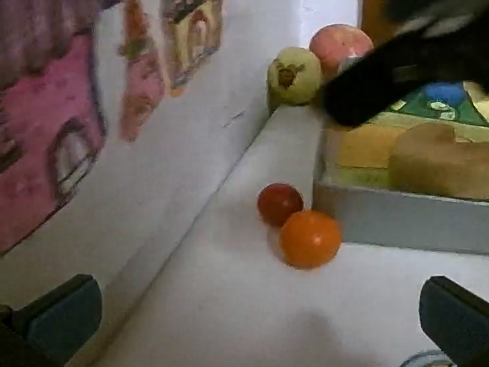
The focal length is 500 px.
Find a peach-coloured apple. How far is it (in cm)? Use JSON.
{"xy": [339, 43], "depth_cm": 48.7}
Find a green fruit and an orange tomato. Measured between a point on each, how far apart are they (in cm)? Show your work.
Green fruit: pixel (295, 74), depth ≈ 42.9 cm
Orange tomato: pixel (310, 239), depth ≈ 24.6 cm
Offset in the image plane ≈ 11.4 cm
Depth offset = 42.9 - 24.6 = 18.3 cm
Distance = sqrt(offset in the image plane^2 + depth offset^2) = sqrt(11.4^2 + 18.3^2) = 21.6 cm
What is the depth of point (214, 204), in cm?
30.7
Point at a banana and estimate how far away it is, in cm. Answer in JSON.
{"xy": [465, 159], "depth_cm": 24.0}
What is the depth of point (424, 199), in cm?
24.8
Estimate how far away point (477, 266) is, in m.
0.253
